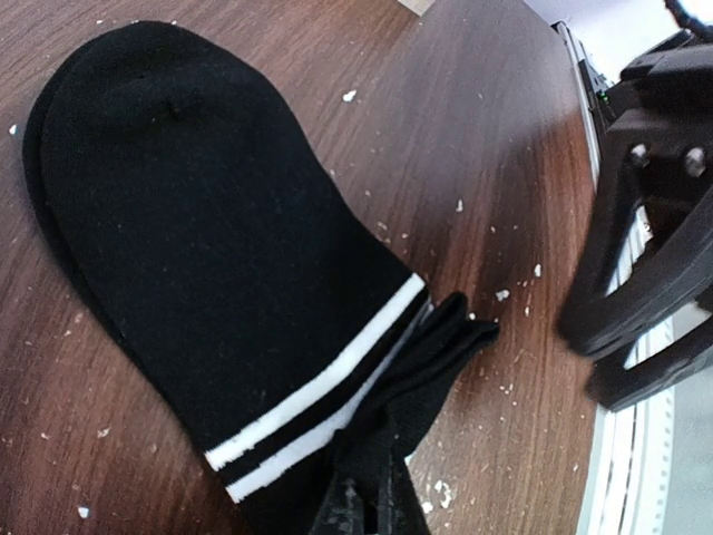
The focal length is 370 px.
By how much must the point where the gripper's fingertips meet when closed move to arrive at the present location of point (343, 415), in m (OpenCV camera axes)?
(-0.007, -0.015, 0.004)

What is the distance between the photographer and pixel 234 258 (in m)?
0.094

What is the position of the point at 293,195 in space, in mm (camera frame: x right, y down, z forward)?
(-22, -24, 107)

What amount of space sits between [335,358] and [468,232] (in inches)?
3.17

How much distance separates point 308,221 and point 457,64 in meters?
0.153

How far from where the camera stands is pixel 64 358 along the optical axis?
7.0 centimetres

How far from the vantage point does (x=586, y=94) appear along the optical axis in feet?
1.031

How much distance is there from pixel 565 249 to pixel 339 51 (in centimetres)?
15.4

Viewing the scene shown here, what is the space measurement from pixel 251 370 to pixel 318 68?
0.388 ft

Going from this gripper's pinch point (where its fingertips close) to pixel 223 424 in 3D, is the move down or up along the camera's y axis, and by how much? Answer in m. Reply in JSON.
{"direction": "up", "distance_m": 0.017}

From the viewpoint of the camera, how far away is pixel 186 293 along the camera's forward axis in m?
0.086

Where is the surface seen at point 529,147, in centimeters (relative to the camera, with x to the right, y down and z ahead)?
(9.7, -7.8, 20.0)

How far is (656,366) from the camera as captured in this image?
0.088 meters

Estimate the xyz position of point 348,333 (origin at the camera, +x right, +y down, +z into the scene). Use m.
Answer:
(-0.005, 0.016, 0.104)

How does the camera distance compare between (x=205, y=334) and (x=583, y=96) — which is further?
(x=583, y=96)

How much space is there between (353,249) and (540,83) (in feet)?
0.810

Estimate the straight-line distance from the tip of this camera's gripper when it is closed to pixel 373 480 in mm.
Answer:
18

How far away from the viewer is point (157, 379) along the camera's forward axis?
3.08 inches

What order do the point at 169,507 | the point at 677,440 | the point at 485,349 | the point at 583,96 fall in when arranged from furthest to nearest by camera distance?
the point at 583,96 → the point at 677,440 → the point at 485,349 → the point at 169,507

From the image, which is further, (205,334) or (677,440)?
(677,440)

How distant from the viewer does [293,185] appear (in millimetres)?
108

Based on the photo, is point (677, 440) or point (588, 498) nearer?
point (588, 498)

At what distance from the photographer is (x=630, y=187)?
0.314ft

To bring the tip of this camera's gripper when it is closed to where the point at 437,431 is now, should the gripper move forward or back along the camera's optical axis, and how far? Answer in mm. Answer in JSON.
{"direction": "forward", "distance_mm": 22}

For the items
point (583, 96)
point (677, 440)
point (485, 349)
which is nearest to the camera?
point (485, 349)

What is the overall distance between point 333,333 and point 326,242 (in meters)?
0.027

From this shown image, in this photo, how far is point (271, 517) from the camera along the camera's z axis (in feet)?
0.267
